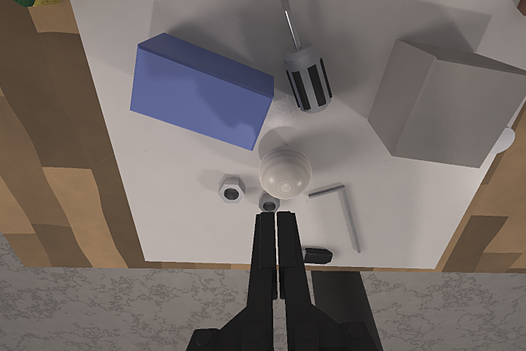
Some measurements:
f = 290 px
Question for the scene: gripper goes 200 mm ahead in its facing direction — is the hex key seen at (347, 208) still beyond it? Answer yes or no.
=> No.
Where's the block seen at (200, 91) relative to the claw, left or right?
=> left
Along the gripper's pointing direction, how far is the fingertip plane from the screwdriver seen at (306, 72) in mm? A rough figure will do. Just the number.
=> 80
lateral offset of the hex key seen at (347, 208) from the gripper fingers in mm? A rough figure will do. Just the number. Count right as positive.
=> 66
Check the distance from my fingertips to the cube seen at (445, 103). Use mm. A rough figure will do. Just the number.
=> 109
